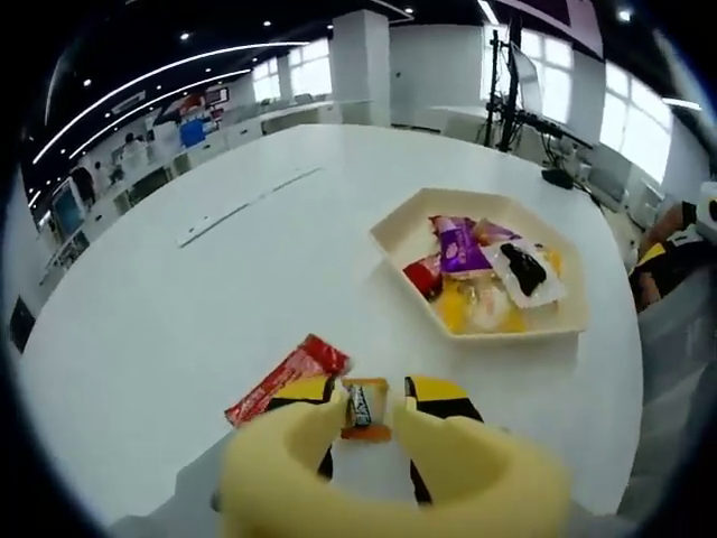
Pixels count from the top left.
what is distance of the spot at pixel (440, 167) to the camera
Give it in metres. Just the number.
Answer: 0.403
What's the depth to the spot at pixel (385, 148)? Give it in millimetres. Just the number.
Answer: 499
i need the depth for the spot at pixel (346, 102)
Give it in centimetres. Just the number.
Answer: 260.6
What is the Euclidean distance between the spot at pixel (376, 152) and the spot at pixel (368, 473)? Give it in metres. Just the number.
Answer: 0.531
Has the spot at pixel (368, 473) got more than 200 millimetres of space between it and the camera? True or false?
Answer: False.
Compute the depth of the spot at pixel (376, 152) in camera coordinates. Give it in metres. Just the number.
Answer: 0.472
